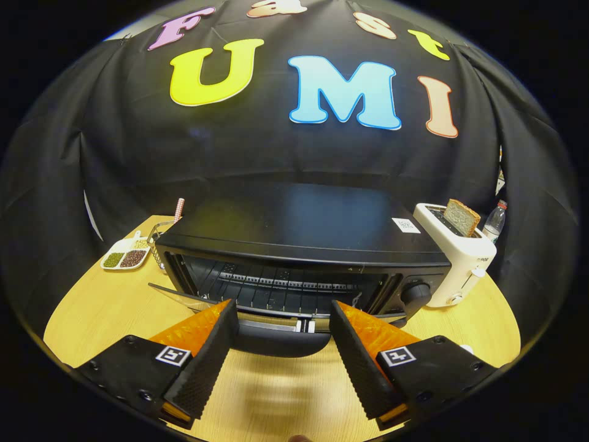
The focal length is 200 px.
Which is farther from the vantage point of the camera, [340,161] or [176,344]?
[340,161]

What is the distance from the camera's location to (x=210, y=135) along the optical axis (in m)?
0.48

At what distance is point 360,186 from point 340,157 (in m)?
0.12

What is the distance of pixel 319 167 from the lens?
1.788ft

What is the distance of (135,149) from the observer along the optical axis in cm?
45.7

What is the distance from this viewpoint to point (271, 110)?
1.520 ft

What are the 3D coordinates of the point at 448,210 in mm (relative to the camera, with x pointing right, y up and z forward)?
(340, 28, 337)

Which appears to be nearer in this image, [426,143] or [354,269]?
[354,269]

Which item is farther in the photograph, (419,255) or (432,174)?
(432,174)

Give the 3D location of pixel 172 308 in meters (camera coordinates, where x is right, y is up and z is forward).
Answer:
(-0.232, -0.190, 0.286)

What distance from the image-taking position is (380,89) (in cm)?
42.9

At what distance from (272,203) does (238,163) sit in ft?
1.08

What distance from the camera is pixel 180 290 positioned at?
21.6cm

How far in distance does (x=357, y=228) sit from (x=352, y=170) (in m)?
0.39

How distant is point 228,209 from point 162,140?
0.47 meters

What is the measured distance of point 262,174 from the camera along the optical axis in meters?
0.55

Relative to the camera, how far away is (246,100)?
0.44 meters

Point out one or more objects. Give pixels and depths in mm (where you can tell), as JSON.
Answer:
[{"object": "white toaster", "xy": [458, 258]}, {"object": "bread slice", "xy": [462, 216]}, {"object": "handle", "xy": [277, 337]}, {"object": "toaster oven", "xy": [302, 258], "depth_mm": 169}, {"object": "wooden table", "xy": [92, 307]}]
